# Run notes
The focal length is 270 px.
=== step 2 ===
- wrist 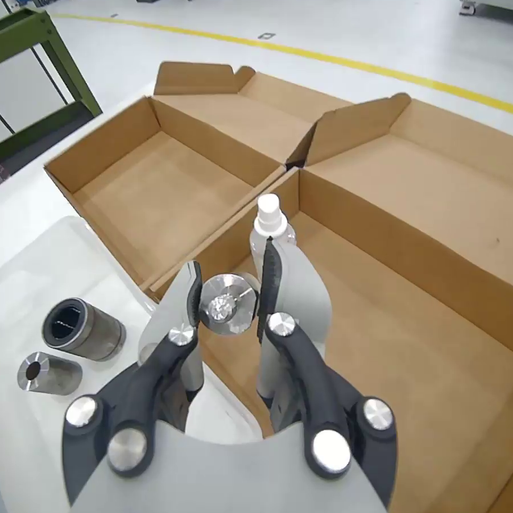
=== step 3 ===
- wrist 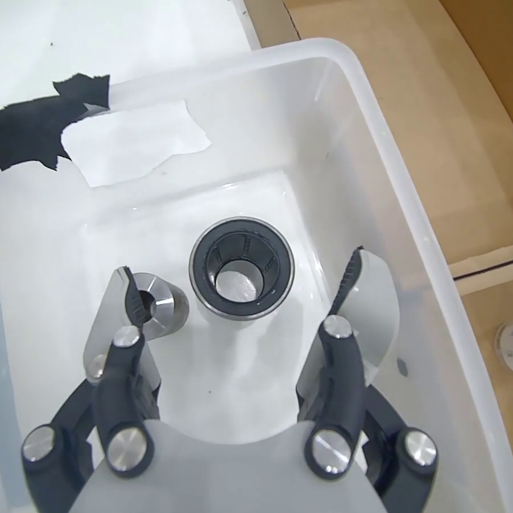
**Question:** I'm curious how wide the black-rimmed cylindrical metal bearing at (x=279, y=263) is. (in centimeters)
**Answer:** 5.1

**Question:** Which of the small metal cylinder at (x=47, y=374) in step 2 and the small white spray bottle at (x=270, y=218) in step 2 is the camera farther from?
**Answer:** small metal cylinder

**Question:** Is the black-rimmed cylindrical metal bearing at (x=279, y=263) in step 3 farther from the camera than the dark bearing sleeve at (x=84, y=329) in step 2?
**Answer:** No.

